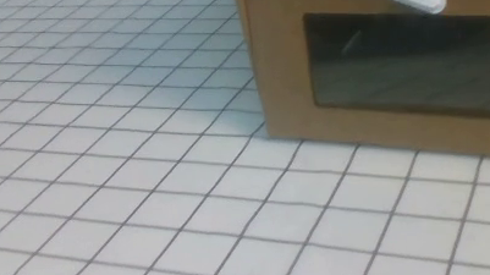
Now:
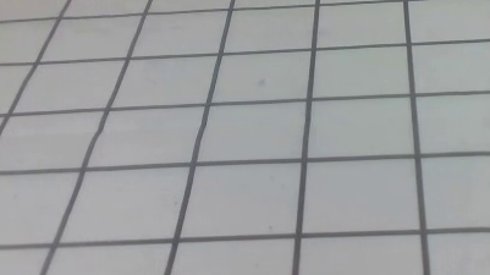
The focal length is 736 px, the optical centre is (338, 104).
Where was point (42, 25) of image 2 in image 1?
[378, 217]
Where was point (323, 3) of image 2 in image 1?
out of view
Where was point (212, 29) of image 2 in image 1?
out of view
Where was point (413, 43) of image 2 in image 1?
out of view
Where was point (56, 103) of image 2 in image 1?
out of view
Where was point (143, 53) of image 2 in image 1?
[463, 259]
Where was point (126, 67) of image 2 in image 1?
[449, 271]
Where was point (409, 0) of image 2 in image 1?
out of view
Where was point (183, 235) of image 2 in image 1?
out of view
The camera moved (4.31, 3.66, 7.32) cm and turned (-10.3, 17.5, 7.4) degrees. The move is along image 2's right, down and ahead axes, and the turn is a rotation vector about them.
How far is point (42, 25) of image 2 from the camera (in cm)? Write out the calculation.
Match in image 1: (378, 217)
Lens distortion: small
Without the rotation = (378, 217) rotated by (10.3, -17.5, -7.4) degrees = (156, 93)
Parallax in x = 156 - 42 = 114 px
Pixels from centre = 156 - 338 = -182 px
Depth = (focal length · move right - pixels from centre · move ahead) / parallax = (736 · 4.31 - (-182) · 7.32) / 114 = (3172.16 - (-1332.24)) / 114 = 4504.4 / 114 = 39.5 cm
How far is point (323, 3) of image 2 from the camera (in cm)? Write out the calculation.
Match in image 1: out of view, so can't triangulate
Depth by eye ≈ 40.3 cm
